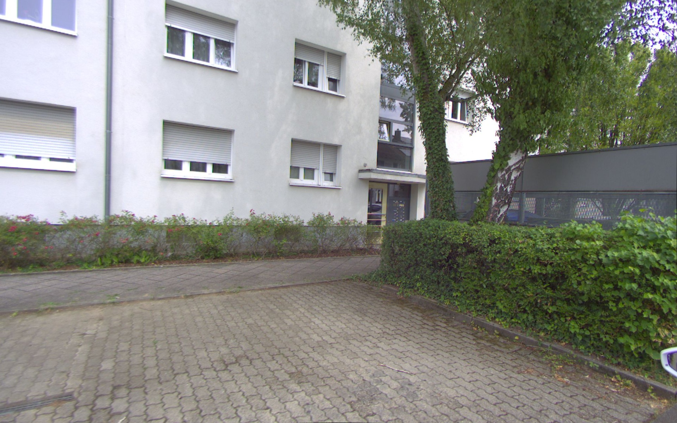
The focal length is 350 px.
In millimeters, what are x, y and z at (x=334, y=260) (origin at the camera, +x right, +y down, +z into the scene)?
(-159, 1112, 8699)

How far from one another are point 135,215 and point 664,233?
9411 mm

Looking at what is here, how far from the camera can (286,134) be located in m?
10.1

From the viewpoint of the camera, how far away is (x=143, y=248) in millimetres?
8224

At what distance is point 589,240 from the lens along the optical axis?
3731 mm

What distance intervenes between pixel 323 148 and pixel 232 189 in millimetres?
3202

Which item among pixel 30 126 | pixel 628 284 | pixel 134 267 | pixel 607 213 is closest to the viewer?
pixel 628 284

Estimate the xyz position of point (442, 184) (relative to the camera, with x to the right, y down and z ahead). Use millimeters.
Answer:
(1768, -498, 6051)

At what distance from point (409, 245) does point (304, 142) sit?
19.7 ft

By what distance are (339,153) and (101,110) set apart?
6277 mm

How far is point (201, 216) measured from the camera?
29.7ft

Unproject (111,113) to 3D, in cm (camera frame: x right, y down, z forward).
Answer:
(-525, -220, 793)

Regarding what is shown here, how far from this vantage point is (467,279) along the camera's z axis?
16.1ft

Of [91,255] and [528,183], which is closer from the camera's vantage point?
[528,183]

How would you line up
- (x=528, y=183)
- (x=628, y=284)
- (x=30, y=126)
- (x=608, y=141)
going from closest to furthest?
(x=628, y=284) → (x=528, y=183) → (x=30, y=126) → (x=608, y=141)

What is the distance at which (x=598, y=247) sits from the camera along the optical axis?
367cm

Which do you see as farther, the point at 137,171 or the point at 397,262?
the point at 137,171

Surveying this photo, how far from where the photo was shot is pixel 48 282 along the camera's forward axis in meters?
5.60

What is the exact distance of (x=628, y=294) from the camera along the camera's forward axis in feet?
10.6

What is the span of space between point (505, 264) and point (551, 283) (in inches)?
20.6

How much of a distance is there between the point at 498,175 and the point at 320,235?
199 inches

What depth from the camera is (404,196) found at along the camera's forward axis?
520 inches

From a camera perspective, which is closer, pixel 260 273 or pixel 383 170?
pixel 260 273
